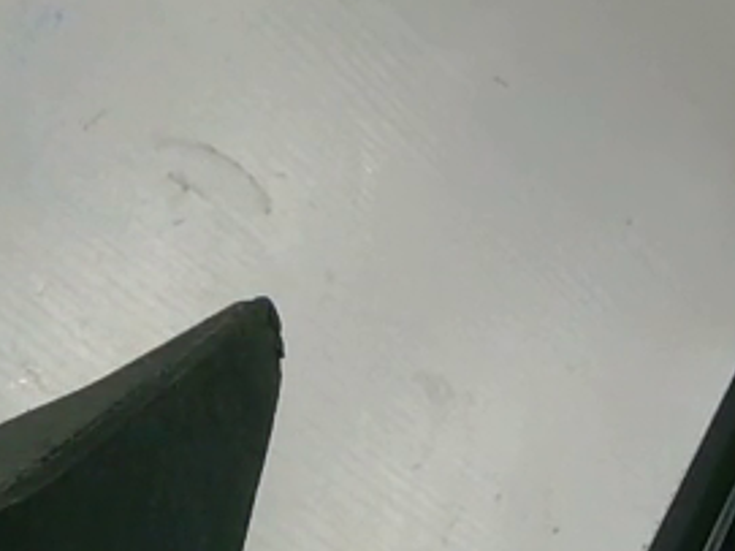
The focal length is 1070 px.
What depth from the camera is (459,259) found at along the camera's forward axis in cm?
41.9

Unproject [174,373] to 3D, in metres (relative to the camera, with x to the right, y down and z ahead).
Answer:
(-0.020, 0.010, 0.118)

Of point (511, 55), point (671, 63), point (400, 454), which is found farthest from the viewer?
point (671, 63)

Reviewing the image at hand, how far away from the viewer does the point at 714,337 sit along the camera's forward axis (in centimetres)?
46.6

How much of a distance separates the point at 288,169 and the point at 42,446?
11.93 inches

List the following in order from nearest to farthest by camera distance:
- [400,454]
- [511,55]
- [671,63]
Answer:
[400,454] < [511,55] < [671,63]

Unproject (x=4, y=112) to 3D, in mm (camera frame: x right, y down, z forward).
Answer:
(-114, -53, 362)

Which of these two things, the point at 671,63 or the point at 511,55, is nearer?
the point at 511,55

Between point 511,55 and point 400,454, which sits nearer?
point 400,454

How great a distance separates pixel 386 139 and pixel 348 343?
81mm

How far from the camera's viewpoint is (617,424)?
1.430ft

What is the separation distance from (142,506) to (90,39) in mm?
295

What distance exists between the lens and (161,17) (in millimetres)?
388

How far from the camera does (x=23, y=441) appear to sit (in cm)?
10.2

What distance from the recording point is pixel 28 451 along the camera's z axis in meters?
0.10

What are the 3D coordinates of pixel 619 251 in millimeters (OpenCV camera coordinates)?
(110, -10, 453)

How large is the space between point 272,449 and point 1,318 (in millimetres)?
95

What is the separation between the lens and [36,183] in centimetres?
36.2

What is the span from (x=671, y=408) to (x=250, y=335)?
1.126 feet

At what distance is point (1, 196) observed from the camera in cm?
35.7

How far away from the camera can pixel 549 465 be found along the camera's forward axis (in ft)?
1.37

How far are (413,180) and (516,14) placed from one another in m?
0.10
